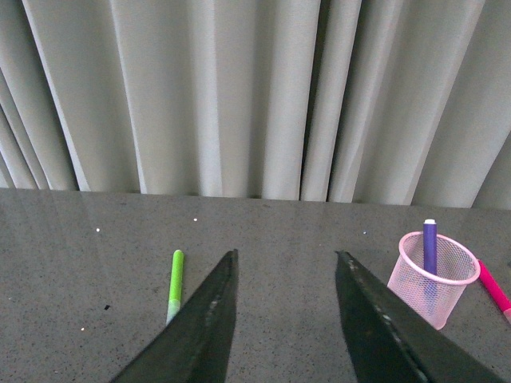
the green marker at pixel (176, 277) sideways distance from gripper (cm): 11.9 left
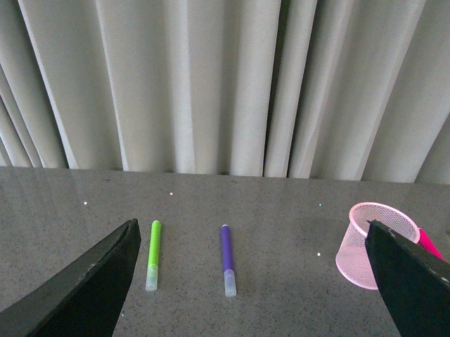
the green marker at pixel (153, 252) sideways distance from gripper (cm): 12.0 left
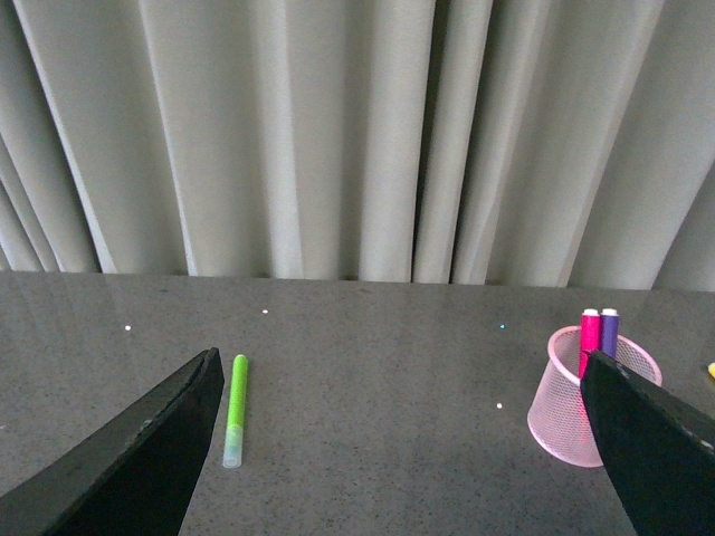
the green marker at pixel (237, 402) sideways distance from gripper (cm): 12.7 left
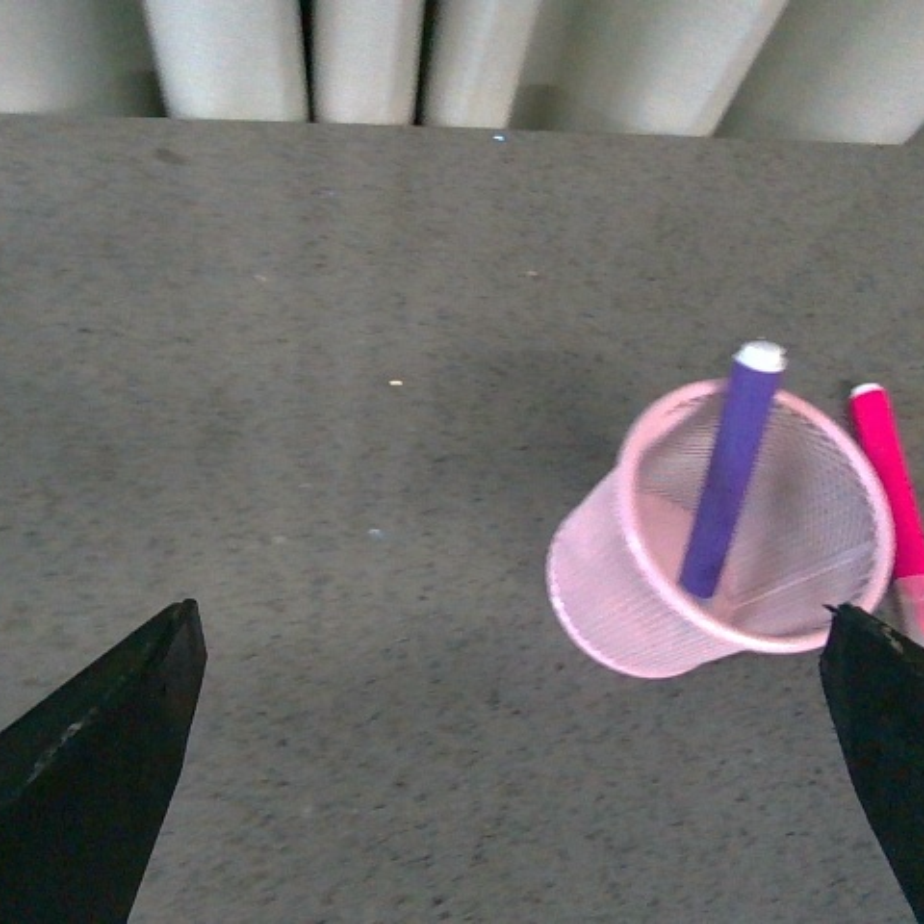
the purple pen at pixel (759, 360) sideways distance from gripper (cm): 8.8 right
